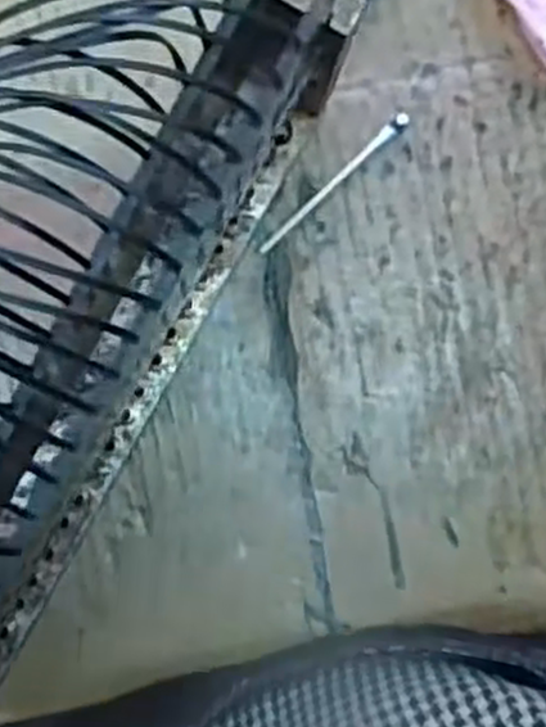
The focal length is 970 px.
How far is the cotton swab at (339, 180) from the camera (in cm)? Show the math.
Opposite edges: (263, 254), (408, 114)
Real span ≈ 8.0 cm
Span in pixels = sqrt((408 - 263)^2 + (254 - 114)^2) = 202 px
Depth = focal length * real span / span in pixels = 970 * 8.0 / 202 = 38.4 cm
